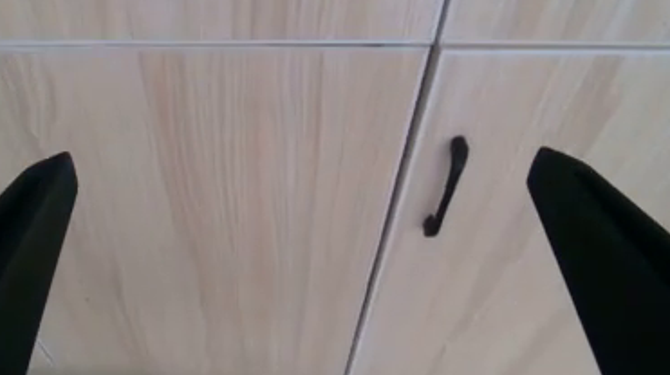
<question>What's the spatial distance between the surface at (x=264, y=44) and the surface at (x=35, y=6)? In cm, please.</question>
<answer>about 15.4 centimetres</answer>
<question>From where the camera stands, is the surface at (x=35, y=6) or the surface at (x=392, y=127) closer?</question>
<answer>the surface at (x=35, y=6)</answer>
<question>the surface at (x=217, y=181) vs the surface at (x=241, y=103), which is further away</question>
<answer>the surface at (x=217, y=181)</answer>
